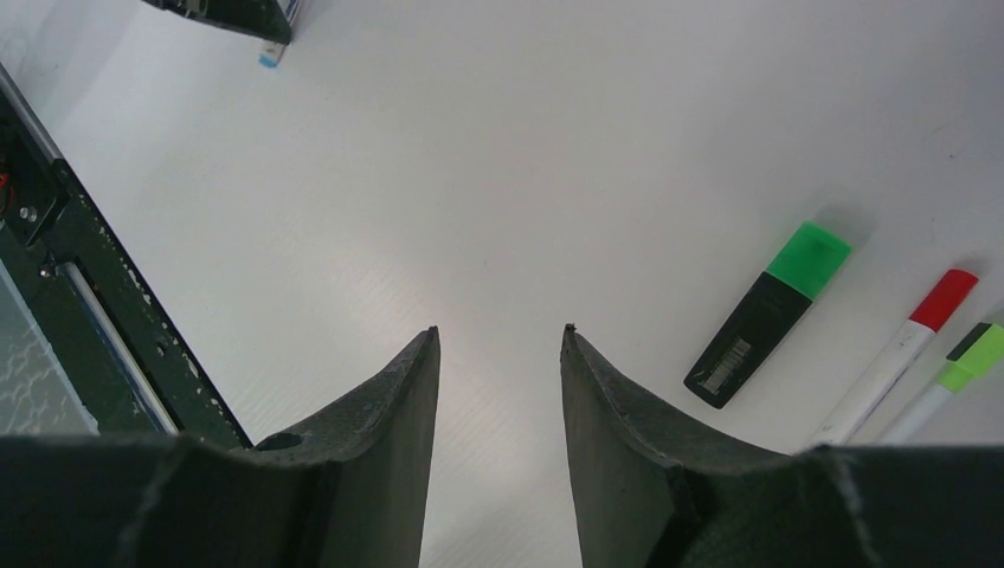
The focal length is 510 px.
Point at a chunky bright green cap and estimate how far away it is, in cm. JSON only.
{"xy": [806, 263], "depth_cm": 25.3}
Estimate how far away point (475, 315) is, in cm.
32.5
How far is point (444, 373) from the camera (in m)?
0.332
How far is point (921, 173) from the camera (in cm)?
24.8
